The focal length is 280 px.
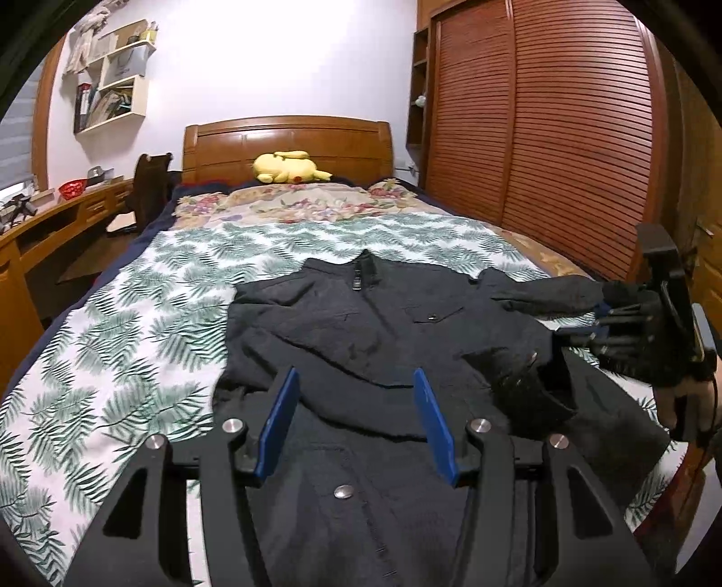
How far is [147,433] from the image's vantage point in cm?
22.1

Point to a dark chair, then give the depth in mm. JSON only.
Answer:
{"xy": [149, 190], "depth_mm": 934}

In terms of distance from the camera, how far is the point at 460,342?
1.342ft

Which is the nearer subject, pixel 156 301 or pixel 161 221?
pixel 156 301

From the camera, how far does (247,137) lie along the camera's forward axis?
1478 millimetres

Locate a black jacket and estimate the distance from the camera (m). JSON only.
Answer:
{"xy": [361, 334], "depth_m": 0.393}

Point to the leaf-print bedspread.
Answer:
[113,339]

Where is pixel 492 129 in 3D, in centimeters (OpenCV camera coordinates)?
(63.7, -81.3, 102.2)

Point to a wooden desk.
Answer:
(45, 217)

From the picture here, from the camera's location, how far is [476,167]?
1.197 m

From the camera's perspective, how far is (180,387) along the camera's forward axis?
0.290 metres

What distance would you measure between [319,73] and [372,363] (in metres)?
2.024

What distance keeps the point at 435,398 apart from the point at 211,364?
1.106ft

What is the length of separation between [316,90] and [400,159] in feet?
2.773

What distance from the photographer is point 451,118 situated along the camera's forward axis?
1293 millimetres

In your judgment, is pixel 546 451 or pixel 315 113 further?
pixel 315 113

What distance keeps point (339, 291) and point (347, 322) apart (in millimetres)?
94

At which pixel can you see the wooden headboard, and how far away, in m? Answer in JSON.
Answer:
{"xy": [289, 140], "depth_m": 1.569}

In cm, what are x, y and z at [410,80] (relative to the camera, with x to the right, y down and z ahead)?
(40.7, -172.4, 163.9)

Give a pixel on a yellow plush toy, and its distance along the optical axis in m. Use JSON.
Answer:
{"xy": [286, 167], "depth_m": 1.461}

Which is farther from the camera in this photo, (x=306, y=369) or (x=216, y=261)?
(x=216, y=261)

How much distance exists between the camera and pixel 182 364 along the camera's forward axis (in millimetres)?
325

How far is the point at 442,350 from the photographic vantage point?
1.302 ft
